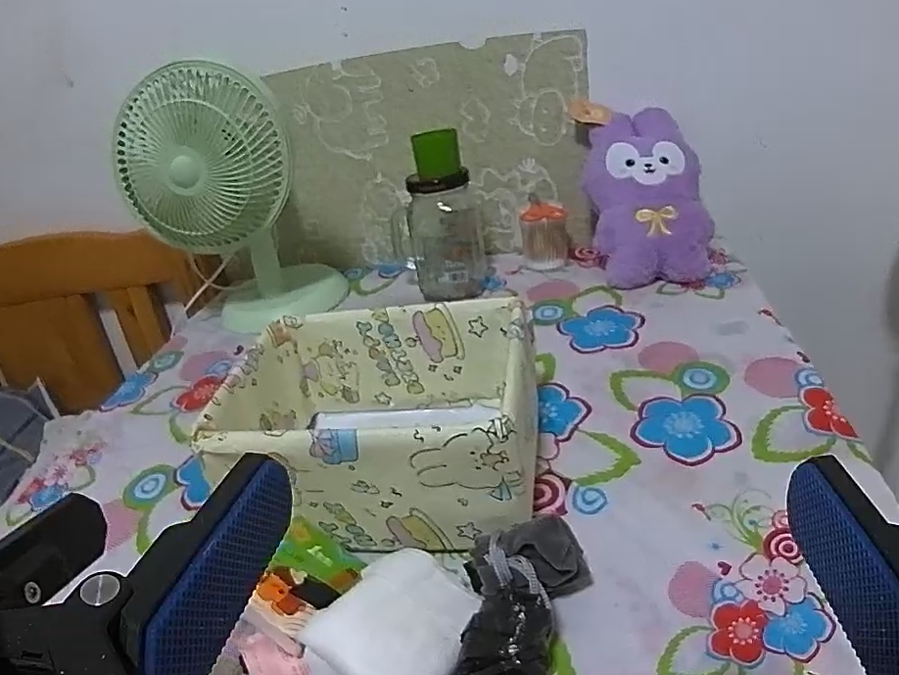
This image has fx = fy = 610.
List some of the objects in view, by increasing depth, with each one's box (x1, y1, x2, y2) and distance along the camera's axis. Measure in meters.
gray cloth: [471, 515, 591, 597]; 0.280 m
green electric fan: [113, 60, 348, 333]; 0.527 m
purple plush toy: [582, 108, 715, 289]; 0.660 m
glass jar: [407, 169, 488, 301]; 0.668 m
small jar: [519, 197, 570, 270]; 0.718 m

